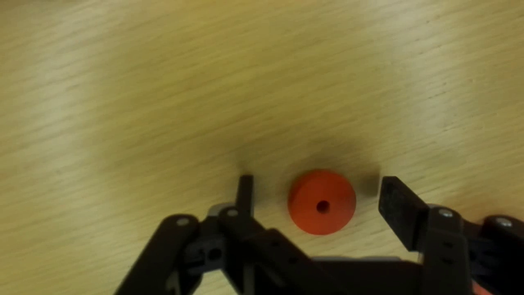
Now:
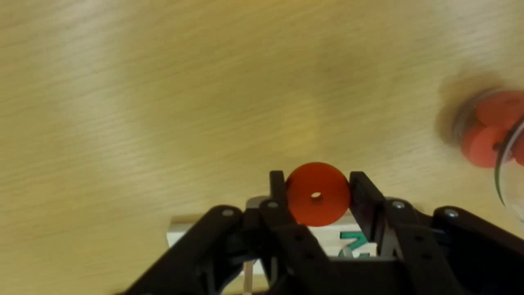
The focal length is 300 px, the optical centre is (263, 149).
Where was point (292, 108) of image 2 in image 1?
hidden
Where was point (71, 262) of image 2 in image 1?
out of view
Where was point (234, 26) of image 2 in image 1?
[204, 172]
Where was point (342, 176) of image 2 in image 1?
moved
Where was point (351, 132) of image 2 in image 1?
hidden
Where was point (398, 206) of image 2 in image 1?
on the gripper
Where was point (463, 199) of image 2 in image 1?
out of view
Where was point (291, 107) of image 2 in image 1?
hidden
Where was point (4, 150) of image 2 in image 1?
out of view
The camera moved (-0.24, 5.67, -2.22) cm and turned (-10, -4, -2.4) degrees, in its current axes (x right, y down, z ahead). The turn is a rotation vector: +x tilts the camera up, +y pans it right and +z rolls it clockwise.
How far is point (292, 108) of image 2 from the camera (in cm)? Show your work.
In image 1: hidden, so can't triangulate
Depth by eye ≈ 20.4 cm
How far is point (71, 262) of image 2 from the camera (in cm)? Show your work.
In image 1: out of view, so can't triangulate
Depth by eye ≈ 27.5 cm
